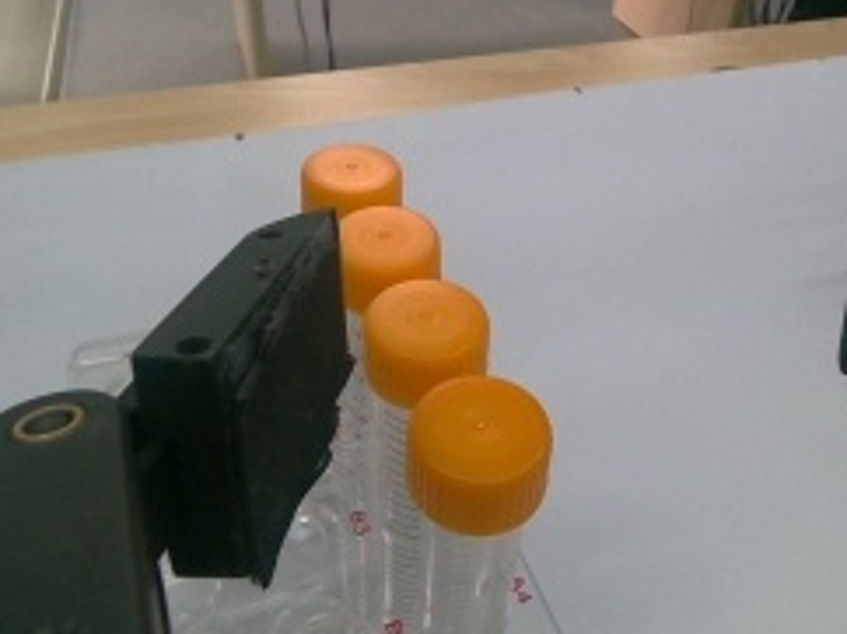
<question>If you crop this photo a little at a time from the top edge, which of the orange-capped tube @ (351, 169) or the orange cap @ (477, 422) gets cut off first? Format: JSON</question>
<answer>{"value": "the orange-capped tube"}</answer>
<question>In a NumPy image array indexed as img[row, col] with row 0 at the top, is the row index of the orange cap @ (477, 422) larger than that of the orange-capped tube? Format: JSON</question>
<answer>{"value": "yes"}</answer>
